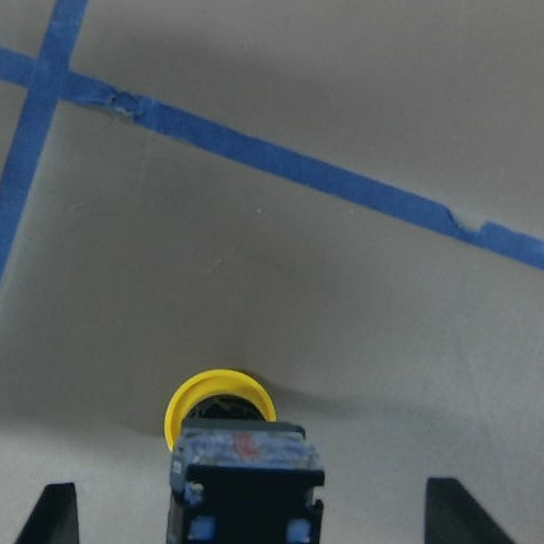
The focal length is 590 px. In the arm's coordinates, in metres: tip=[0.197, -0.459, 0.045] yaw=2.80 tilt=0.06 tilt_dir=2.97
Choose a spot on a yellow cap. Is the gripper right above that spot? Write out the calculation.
Yellow cap: at (211, 383)
Where the gripper would land: (247, 494)
Error right in the image ≈ -0.007 m
Error up in the image ≈ 0.020 m
Image right, in the arm's axes = (cos(yaw), sin(yaw)) = (cos(2.80), sin(2.80)) = (-0.942, 0.335)
Image up, in the arm's axes = (-sin(yaw), cos(yaw)) = (-0.335, -0.942)
Move = error right · image right + error up · image up = -0.007 · (-0.942, 0.335) + 0.020 · (-0.335, -0.942) = (0.000, -0.021) m
Goal = tip + move = (0.197, -0.459) + (0.000, -0.021) = (0.197, -0.480) m
Length of the move = √(0.000² + (-0.021)²) = 0.021 m
Lined up (within 0.02 m)? 0.021 ≥ 0.02, so no
